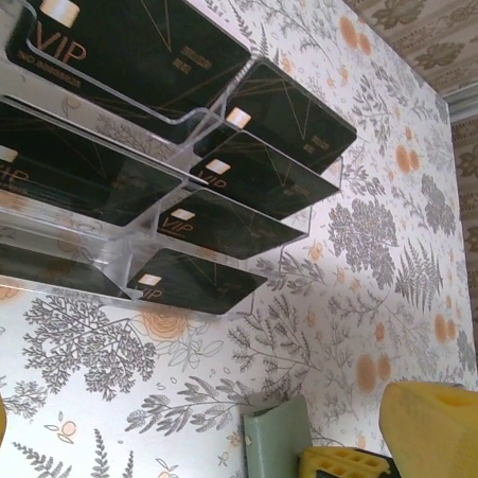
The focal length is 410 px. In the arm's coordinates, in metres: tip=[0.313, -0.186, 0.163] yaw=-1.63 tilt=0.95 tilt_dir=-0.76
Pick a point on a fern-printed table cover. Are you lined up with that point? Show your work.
Fern-printed table cover: at (126, 403)
Where the gripper would land if lowered vertically: (3, 369)
Offset right in the image ~ 0.070 m
Offset up in the image ~ -0.023 m
Image right, in the arm's axes = (cos(yaw), sin(yaw)) = (cos(-1.63), sin(-1.63)) = (-0.059, -0.998)
Image up, in the arm's axes = (-sin(yaw), cos(yaw)) = (0.998, -0.059)
Move = offset right * image right + offset up * image up = 0.070 * (-0.059, -0.998) + (-0.023) * (0.998, -0.059) = (-0.027, -0.069) m
Target = tip + move = (0.313, -0.186) + (-0.027, -0.069) = (0.286, -0.255) m
Distance to move = sqrt((-0.027)**2 + (-0.069)**2) = 0.074 m
Lined up (within 0.02 m)? 0.074 >= 0.02, so no
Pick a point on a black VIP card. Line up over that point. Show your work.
Black VIP card: at (176, 279)
Where the gripper would land if lowered vertically: (3, 369)
Offset right in the image ~ 0.081 m
Offset up in the image ~ 0.048 m
Image right, in the arm's axes = (cos(yaw), sin(yaw)) = (cos(-1.63), sin(-1.63)) = (-0.059, -0.998)
Image up, in the arm's axes = (-sin(yaw), cos(yaw)) = (0.998, -0.059)
Move = offset right * image right + offset up * image up = 0.081 * (-0.059, -0.998) + 0.048 * (0.998, -0.059) = (0.043, -0.084) m
Target = tip + move = (0.313, -0.186) + (0.043, -0.084) = (0.356, -0.270) m
Distance to move = sqrt(0.043**2 + (-0.084)**2) = 0.094 m
Lined up already (within 0.02 m)? 0.094 >= 0.02, so no
